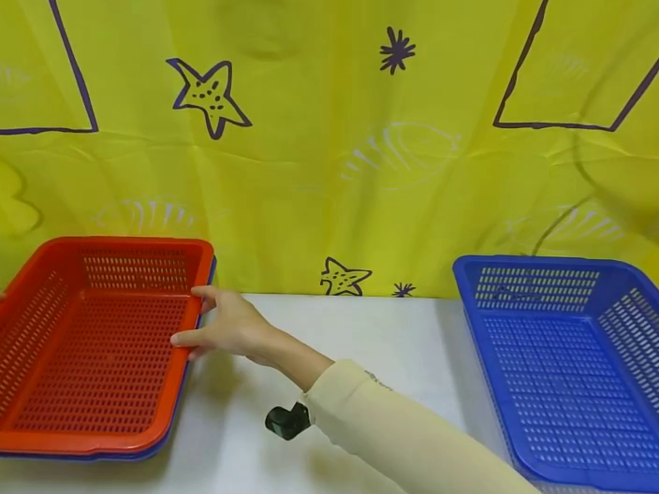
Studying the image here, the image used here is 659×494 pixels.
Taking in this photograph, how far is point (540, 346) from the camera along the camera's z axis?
2.225 ft

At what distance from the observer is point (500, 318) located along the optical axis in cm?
71.4

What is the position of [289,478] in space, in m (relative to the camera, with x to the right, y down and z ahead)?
(-0.047, 0.298, 0.509)

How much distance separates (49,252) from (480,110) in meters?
0.617

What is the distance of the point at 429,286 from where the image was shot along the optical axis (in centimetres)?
74.1

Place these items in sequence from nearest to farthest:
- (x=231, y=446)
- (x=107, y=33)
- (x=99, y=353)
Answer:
(x=107, y=33) → (x=231, y=446) → (x=99, y=353)

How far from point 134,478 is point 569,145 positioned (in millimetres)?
671

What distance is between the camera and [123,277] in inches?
26.70

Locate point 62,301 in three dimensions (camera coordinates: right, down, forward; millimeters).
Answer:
(-410, 93, 641)

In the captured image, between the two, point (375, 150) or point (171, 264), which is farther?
point (171, 264)

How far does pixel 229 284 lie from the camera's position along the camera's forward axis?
2.339 feet

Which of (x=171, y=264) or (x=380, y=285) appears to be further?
(x=380, y=285)

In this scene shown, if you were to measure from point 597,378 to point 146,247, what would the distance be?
0.668 m

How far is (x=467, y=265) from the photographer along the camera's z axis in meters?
0.674

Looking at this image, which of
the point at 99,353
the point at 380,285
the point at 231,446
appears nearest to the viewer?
the point at 231,446

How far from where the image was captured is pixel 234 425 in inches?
21.91

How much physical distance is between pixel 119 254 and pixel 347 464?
458 mm

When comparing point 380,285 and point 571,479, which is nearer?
point 571,479

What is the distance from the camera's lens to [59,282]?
640 mm

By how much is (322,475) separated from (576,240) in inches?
19.24

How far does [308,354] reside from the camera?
1.406ft

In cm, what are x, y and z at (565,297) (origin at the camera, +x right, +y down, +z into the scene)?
(35.8, 8.6, 71.7)

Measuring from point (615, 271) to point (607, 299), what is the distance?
5.3 centimetres
